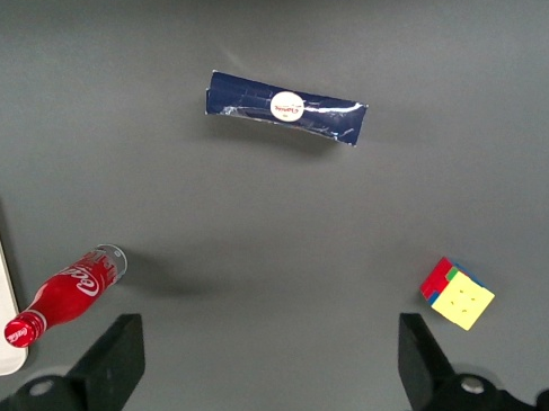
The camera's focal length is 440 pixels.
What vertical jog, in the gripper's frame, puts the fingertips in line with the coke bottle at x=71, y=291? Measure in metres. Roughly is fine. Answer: down 0.11
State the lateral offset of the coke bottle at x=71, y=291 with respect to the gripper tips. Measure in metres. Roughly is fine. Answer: left 0.23
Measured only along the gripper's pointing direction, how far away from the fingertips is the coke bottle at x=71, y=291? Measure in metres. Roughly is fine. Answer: 0.29
